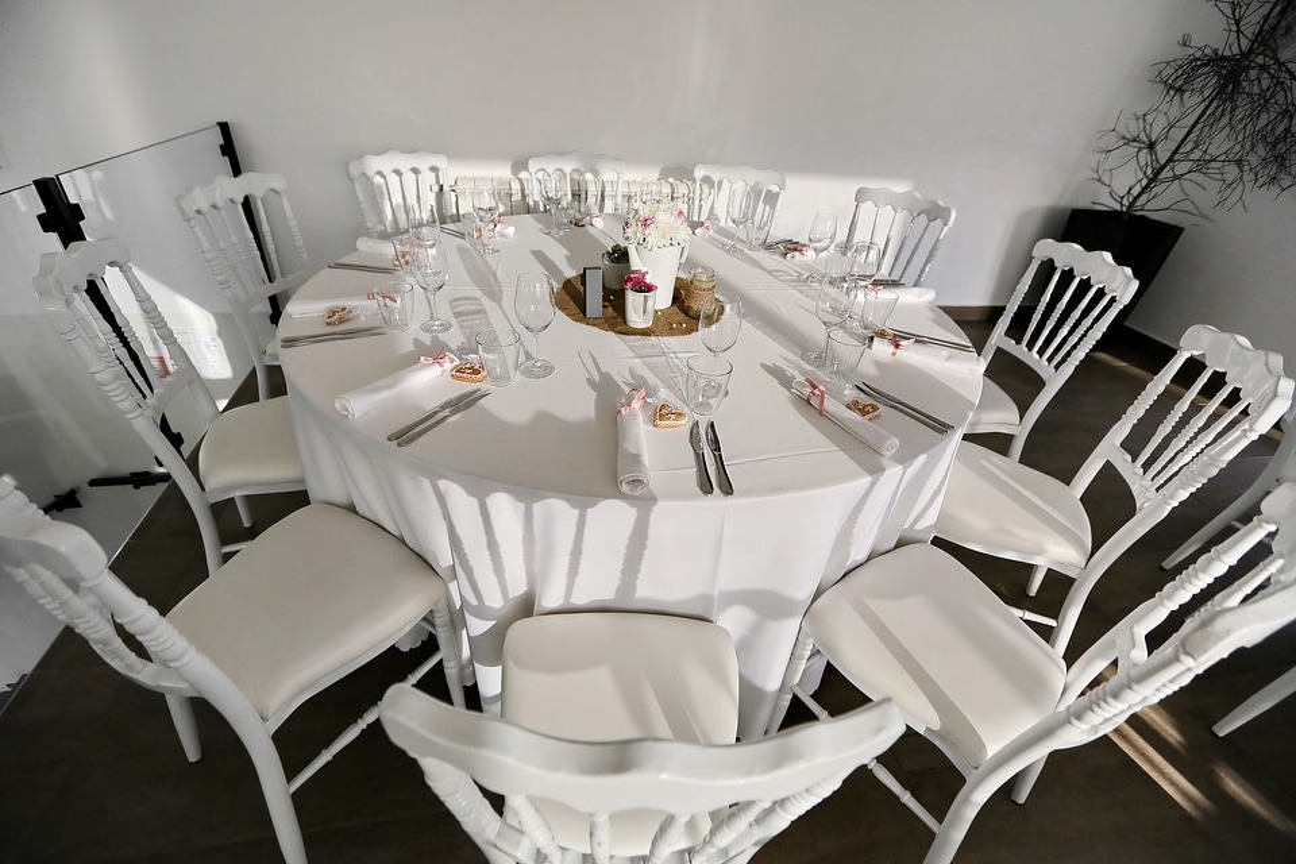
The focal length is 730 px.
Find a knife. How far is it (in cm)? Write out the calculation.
Position in the image: (331, 336)
Edge pixels: (280, 343), (385, 330)
Size in pixels = sqrt((385 - 280)**2 + (343 - 330)**2) = 106 px
Physical size ~ 20.8 cm
Depth = focal length * physical size / size in pixels = 730 * 20.8 / 106 = 143.2 cm
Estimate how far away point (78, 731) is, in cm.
149.9
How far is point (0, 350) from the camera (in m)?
1.657
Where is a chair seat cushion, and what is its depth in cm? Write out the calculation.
Position in the image: (307, 604)
Edge pixels: (199, 650), (420, 558)
Size in pixels = sqrt((420 - 199)**2 + (650 - 558)**2) = 239 px
Physical size ~ 39.8 cm
Depth = focal length * physical size / size in pixels = 730 * 39.8 / 239 = 121.6 cm
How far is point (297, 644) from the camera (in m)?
1.152
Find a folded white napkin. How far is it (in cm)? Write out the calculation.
Position in the image: (393, 384)
Edge pixels: (338, 409), (455, 357)
Size in pixels = sqrt((455 - 338)**2 + (409 - 357)**2) = 128 px
Physical size ~ 22.1 cm
Depth = focal length * physical size / size in pixels = 730 * 22.1 / 128 = 126.0 cm
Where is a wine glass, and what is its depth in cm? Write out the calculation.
Position in the image: (535, 317)
Edge pixels: (533, 273), (536, 377)
Size in pixels = sqrt((536 - 533)**2 + (377 - 273)**2) = 104 px
Physical size ~ 19.3 cm
Depth = focal length * physical size / size in pixels = 730 * 19.3 / 104 = 135.5 cm
